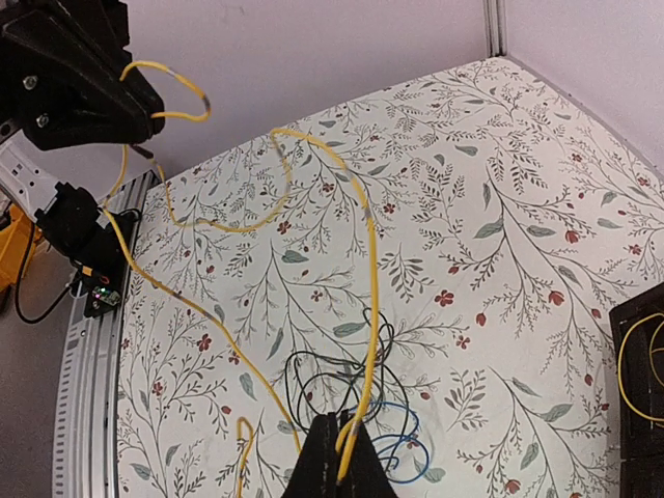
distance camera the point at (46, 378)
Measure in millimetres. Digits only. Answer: 385
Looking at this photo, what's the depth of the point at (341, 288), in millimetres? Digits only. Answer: 347
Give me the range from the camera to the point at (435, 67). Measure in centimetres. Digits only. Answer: 60.1
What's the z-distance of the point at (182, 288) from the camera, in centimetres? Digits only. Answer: 41.1
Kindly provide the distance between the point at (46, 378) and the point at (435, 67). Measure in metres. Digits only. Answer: 0.856
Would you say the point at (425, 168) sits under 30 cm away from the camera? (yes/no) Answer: No
